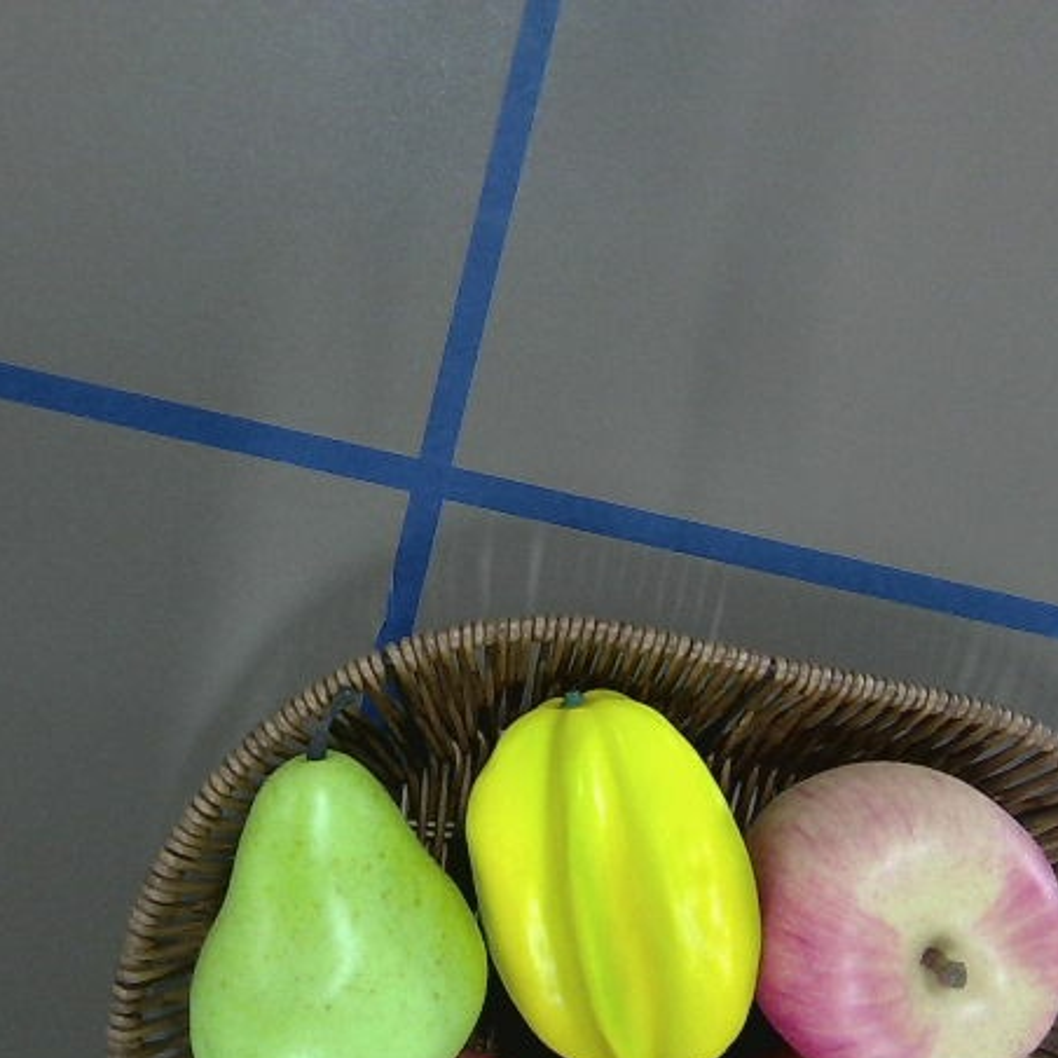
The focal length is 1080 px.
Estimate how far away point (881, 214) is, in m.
0.326
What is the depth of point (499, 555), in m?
0.324
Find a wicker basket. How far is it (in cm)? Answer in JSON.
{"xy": [768, 719], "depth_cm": 30.5}
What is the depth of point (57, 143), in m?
0.307
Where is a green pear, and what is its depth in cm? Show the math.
Location: (338, 988)
Edge pixels: (222, 910), (480, 1001)
Size in pixels = √((480 - 222)² + (1001 - 910)²) = 274 px
True size ≈ 6.7 cm
Distance from the camera = focal length · true size / size in pixels = 1080 · 6.7 / 274 = 26.4 cm
